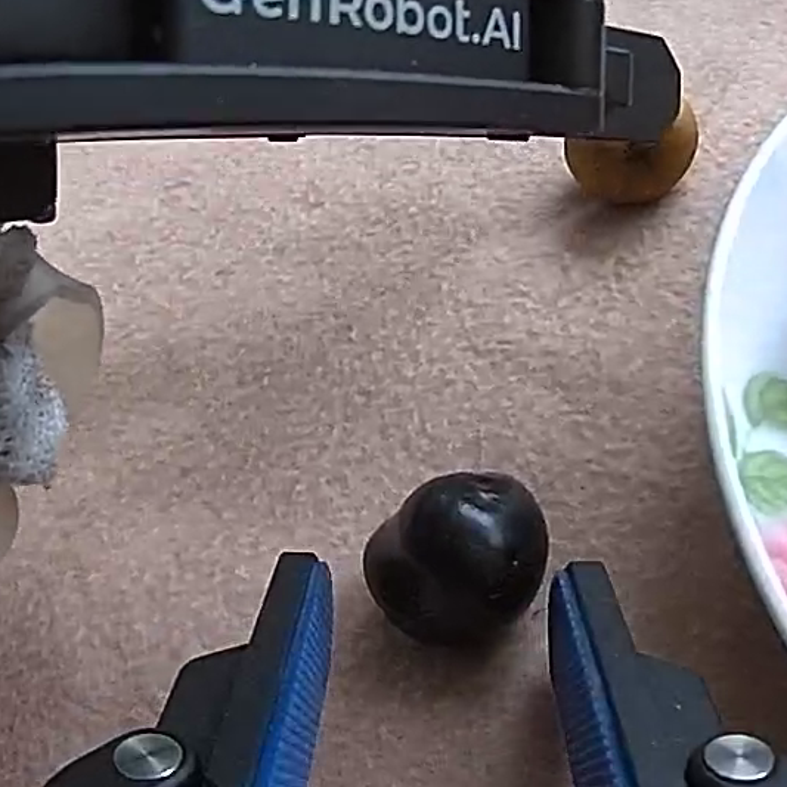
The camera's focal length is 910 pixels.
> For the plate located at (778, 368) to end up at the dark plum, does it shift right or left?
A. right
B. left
B.
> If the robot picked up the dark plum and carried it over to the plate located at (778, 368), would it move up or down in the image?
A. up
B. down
A.
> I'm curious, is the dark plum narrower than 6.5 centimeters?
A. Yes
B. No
A.
